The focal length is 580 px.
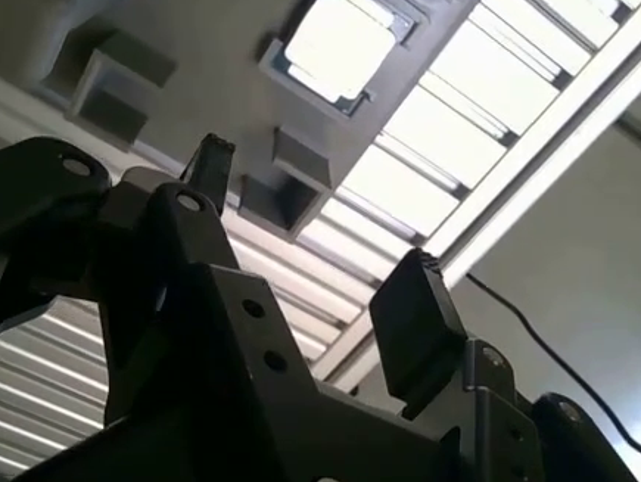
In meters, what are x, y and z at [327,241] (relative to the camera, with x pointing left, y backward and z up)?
(-0.004, -0.357, 0.000)

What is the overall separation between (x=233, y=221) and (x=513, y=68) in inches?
6.92

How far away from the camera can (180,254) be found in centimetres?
9.2

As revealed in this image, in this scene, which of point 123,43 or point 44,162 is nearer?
point 44,162

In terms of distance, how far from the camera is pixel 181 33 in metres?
0.28

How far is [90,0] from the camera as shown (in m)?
0.21

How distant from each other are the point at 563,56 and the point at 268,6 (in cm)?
15.4

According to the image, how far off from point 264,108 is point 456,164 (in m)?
0.11

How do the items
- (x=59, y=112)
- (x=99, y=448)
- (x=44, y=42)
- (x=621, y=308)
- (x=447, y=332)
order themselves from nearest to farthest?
1. (x=99, y=448)
2. (x=447, y=332)
3. (x=44, y=42)
4. (x=59, y=112)
5. (x=621, y=308)

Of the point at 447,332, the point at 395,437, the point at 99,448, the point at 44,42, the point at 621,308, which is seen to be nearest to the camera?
the point at 99,448

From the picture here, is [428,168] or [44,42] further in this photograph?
[428,168]

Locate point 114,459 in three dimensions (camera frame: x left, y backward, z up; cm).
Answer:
(2.3, -6.4, -2.4)

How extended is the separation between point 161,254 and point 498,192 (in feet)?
0.92

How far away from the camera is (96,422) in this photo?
0.43 metres

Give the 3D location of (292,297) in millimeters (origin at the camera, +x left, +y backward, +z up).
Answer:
(18, -378, -36)

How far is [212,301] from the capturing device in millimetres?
82

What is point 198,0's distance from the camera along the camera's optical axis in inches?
10.78

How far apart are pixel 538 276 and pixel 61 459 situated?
0.66 metres

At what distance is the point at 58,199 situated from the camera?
0.09 metres

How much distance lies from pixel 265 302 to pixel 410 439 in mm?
29

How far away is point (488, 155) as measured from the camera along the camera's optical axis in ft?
1.08

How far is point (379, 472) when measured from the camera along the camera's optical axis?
7.7 centimetres
